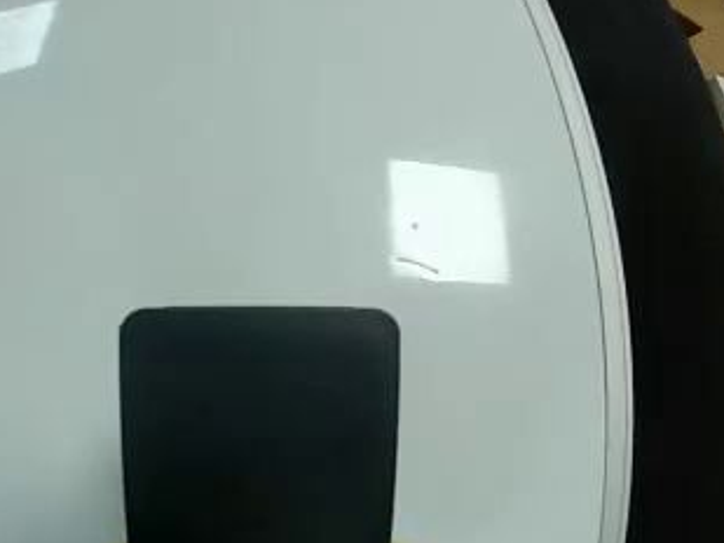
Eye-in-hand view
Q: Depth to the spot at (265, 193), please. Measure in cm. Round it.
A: 20
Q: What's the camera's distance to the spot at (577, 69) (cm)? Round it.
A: 25
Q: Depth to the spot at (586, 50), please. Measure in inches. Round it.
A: 10
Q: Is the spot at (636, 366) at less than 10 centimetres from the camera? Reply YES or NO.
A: NO
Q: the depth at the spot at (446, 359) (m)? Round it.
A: 0.19
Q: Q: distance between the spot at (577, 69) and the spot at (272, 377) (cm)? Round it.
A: 26
